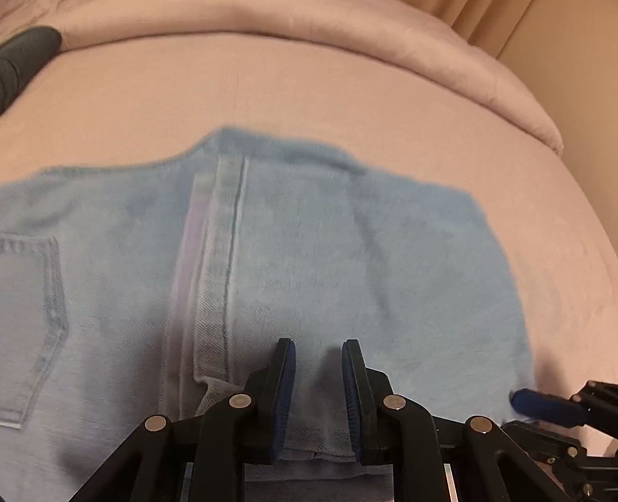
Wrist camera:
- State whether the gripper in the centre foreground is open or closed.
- Open, with a gap between jaws
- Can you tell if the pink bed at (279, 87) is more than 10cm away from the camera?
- Yes
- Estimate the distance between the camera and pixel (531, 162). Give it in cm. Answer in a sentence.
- The distance from the camera to pixel (531, 162) comes out to 38.7cm.
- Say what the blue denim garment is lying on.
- The blue denim garment is lying on a pink padded, fabric-covered surface.
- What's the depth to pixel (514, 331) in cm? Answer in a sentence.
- The depth of pixel (514, 331) is 16.5cm.
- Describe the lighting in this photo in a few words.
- Warm, dim indoor lighting
